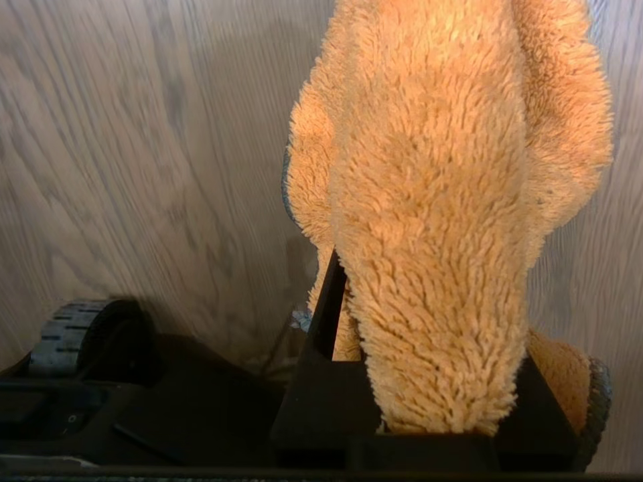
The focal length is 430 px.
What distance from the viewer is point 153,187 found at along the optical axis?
50.4 centimetres

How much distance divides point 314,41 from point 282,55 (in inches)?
1.36

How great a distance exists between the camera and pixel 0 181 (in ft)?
1.735

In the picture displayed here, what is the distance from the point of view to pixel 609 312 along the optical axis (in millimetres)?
487

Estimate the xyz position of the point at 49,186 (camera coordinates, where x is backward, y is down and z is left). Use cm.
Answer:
(-52.3, -6.2, 30.8)

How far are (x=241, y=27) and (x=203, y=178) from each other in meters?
0.162

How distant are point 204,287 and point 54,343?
0.526ft

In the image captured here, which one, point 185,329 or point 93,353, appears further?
point 185,329

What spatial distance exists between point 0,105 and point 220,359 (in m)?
0.380

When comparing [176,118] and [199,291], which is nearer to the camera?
[176,118]

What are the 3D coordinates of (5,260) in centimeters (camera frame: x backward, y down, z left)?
(-57.7, 2.5, 39.2)

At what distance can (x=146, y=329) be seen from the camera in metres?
0.569

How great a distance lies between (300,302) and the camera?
538 mm

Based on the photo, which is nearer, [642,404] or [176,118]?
[176,118]

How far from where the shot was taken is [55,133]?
495 millimetres

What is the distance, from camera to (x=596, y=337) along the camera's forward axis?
0.504 metres

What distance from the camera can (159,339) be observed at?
592mm

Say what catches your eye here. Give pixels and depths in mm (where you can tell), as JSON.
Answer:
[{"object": "floor", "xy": [101, 168], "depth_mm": 504}, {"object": "fluffy orange cloth", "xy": [443, 168]}]
